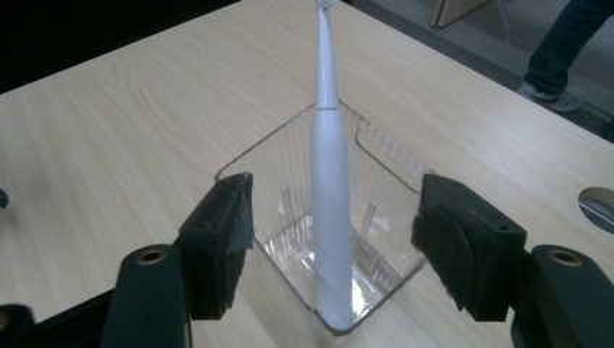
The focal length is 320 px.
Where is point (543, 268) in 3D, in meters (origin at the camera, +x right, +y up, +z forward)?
(0.046, -0.018, 0.060)

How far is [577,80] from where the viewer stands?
122.5 cm

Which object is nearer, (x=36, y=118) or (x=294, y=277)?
(x=294, y=277)

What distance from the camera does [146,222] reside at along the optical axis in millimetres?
281

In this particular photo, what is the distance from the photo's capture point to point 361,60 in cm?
40.6

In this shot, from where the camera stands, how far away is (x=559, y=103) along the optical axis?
1.134m

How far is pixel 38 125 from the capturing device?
1.167ft

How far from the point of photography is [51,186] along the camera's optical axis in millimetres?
307

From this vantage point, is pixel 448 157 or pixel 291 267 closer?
pixel 291 267

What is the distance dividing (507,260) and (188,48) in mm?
462

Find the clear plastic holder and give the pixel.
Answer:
(384,164)

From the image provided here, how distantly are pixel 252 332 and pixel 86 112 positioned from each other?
1.050 feet

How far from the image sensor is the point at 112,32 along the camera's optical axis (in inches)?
19.93

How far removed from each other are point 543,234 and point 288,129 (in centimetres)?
23.5

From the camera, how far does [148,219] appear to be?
282mm

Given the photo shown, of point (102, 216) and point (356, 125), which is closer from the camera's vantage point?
point (356, 125)

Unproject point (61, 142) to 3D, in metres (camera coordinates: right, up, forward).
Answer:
(-0.266, 0.034, 0.339)

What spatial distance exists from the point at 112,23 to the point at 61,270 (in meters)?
0.417
